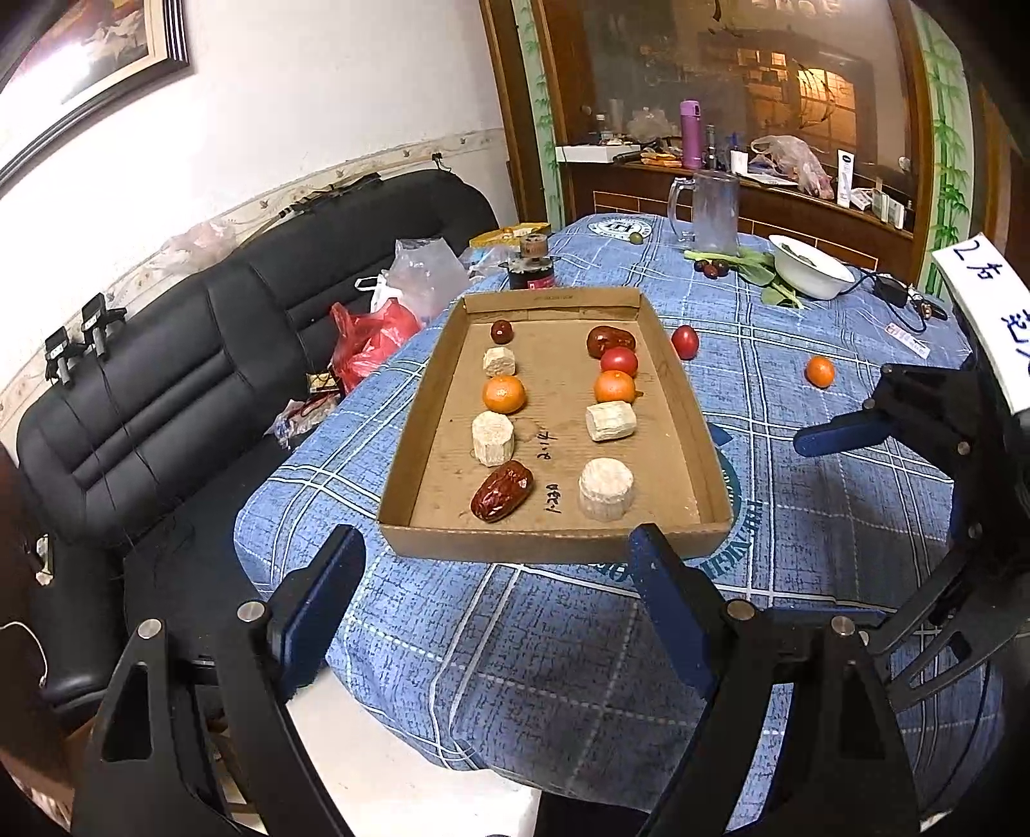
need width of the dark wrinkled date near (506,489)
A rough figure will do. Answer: 3 cm.
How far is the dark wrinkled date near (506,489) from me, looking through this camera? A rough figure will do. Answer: 24 cm.
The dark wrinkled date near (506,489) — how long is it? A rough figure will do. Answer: 4 cm.
